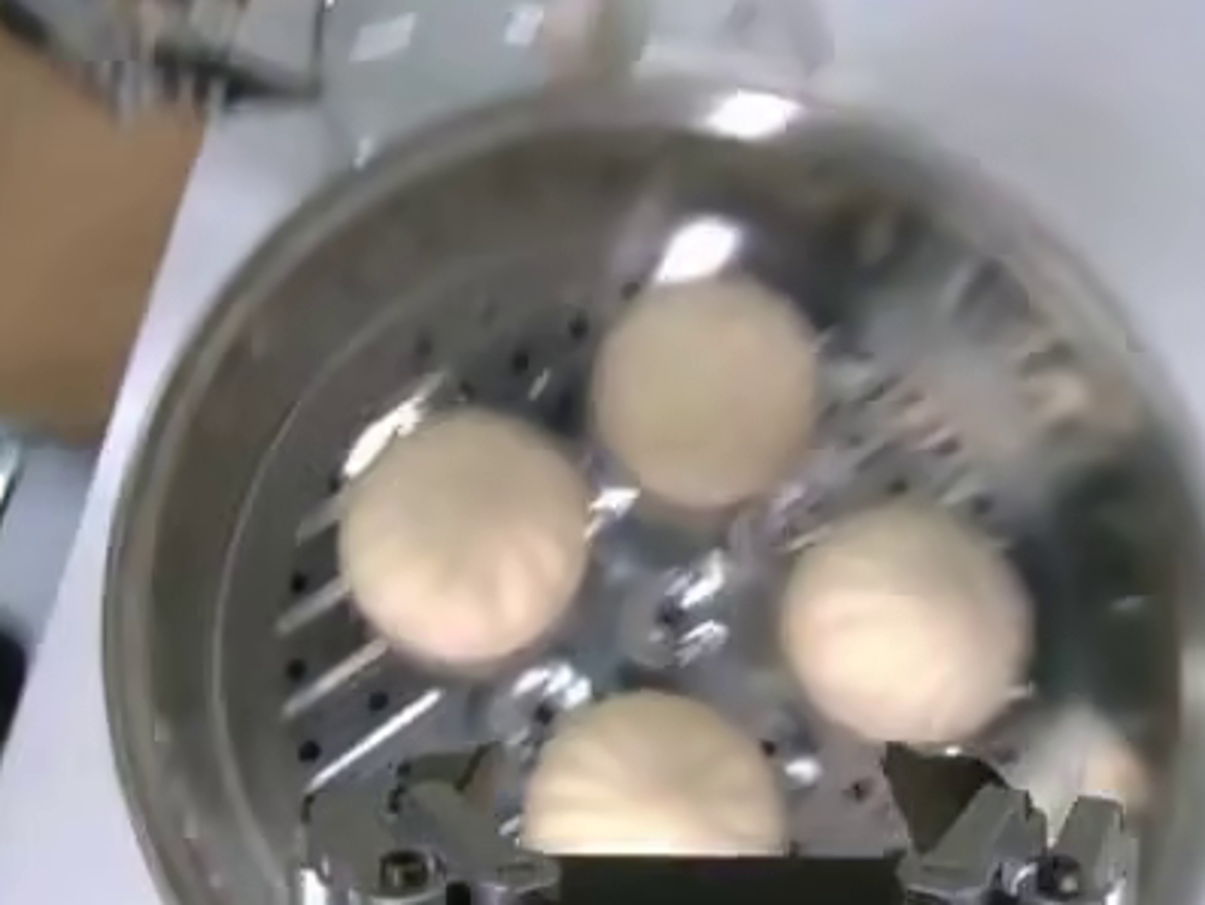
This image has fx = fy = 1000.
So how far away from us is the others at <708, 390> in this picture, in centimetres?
Its depth is about 30.8 cm.
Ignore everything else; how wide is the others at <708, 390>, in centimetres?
I'd say 7.2 cm.
